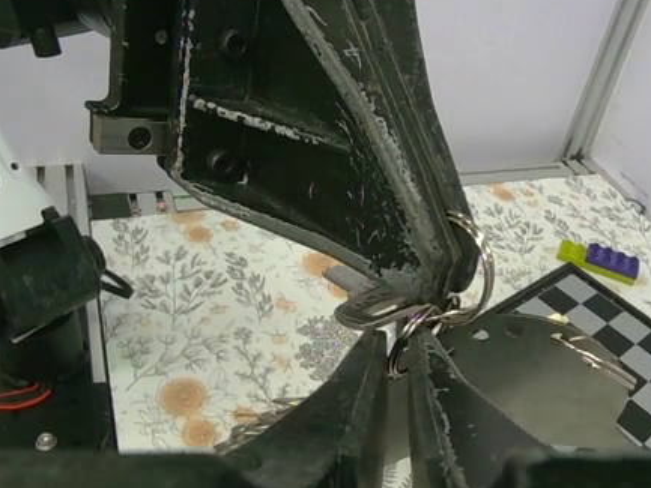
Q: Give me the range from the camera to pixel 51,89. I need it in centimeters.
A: Somewhere near 73.6 centimeters.
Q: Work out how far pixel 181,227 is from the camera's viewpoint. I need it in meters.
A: 0.733 meters, roughly.
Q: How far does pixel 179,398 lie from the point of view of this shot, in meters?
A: The depth is 0.555 meters.
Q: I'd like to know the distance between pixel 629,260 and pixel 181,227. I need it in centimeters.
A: Straight line: 52.1 centimeters.
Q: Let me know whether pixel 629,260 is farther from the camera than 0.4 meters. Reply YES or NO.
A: YES.
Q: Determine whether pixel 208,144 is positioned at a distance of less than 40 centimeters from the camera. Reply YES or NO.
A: YES.
